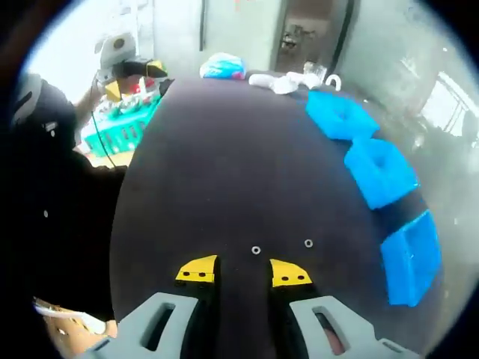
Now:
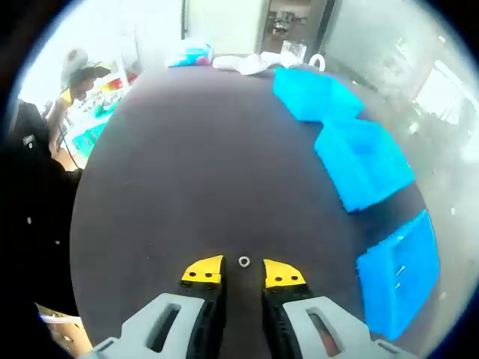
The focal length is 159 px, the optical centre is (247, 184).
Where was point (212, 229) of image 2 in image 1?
[282, 222]
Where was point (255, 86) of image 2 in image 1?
[290, 105]
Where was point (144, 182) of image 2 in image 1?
[212, 182]
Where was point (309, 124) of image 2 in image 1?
[338, 142]
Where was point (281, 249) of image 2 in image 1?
[331, 236]
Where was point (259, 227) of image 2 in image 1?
[315, 220]
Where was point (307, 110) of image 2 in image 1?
[338, 130]
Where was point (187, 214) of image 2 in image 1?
[260, 210]
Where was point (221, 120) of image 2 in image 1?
[272, 134]
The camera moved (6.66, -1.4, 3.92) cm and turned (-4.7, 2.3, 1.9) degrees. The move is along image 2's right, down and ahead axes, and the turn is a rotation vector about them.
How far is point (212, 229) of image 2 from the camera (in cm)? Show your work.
Same point in image 1: (282, 222)
Lens distortion: small
Without the rotation = (282, 222) rotated by (4.7, -2.3, -1.9) degrees = (276, 207)
Disparity in x = 276 − 212 = 64 px
Pixels from centre = 276 − 247 = 29 px
Depth = (focal length × move right − pixels from centre × move ahead) / disparity = (159 × 6.66 − 29 × 3.92) / 64 = (1058.94 − 113.68) / 64 = 945.26 / 64 = 14.8 cm
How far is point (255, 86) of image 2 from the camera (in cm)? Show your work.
Same point in image 1: (290, 105)
Lens distortion: too large to triangulate
Depth ≈ 28.6 cm
